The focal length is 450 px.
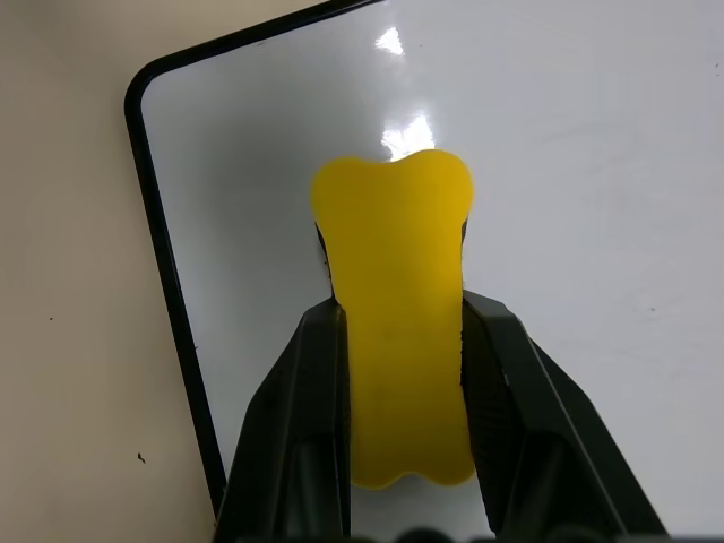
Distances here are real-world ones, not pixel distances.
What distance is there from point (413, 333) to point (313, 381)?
0.085 feet

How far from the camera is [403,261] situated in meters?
0.088

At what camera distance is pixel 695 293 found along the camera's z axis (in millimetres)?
107

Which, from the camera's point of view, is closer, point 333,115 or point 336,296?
point 336,296

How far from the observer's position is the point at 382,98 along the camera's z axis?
11.7cm

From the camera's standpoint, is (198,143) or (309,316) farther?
(198,143)

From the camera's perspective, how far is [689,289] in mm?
108

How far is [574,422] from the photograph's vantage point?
2.45 inches

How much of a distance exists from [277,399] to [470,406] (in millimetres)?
37

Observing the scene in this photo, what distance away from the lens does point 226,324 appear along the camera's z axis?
11.1 cm

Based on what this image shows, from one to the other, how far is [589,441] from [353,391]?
0.135 ft

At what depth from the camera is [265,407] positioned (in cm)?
6.6

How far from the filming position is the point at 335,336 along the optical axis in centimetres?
7.8

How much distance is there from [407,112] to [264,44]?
0.043 m

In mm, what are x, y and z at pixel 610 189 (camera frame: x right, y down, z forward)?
(64, -21, 112)

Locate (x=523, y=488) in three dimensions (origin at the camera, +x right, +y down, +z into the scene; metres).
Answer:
(0.024, 0.032, 0.065)

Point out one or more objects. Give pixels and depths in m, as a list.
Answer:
- eraser [402, 306]: 0.087 m

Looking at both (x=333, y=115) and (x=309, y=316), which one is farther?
(x=333, y=115)
